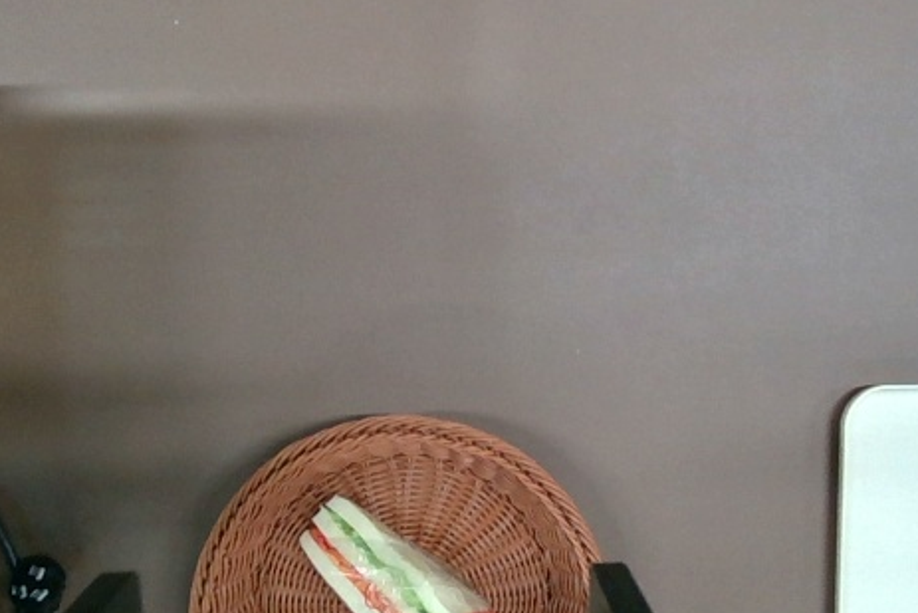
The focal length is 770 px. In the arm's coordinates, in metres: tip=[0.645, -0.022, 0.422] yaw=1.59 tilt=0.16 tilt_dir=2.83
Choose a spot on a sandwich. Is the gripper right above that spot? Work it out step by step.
Sandwich: at (397, 590)
Spot straight below the gripper: (430, 374)
Error right in the image ~ -0.022 m
Error up in the image ~ -0.130 m
Image right, in the arm's axes = (cos(yaw), sin(yaw)) = (cos(1.59), sin(1.59)) = (-0.019, 1.000)
Image up, in the arm's axes = (-sin(yaw), cos(yaw)) = (-1.000, -0.019)
Move = error right * image right + error up * image up = -0.022 * (-0.019, 1.000) + (-0.130) * (-1.000, -0.019) = (0.130, -0.020) m
New position = tip + move = (0.645, -0.022) + (0.130, -0.020) = (0.775, -0.042) m
Distance to move = sqrt(0.130**2 + (-0.020)**2) = 0.132 m
Lined up (within 0.02 m)? 0.132 >= 0.02, so no
